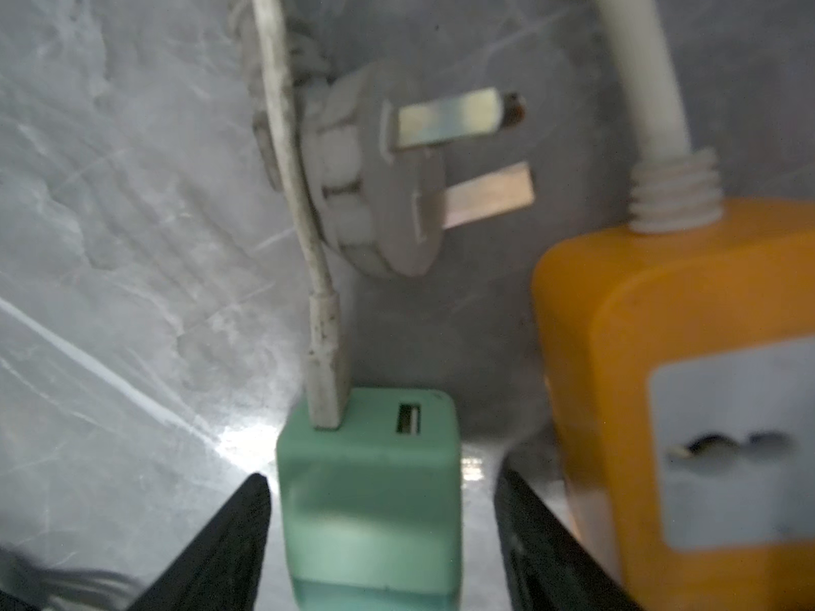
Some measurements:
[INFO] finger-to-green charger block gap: 3.0 cm
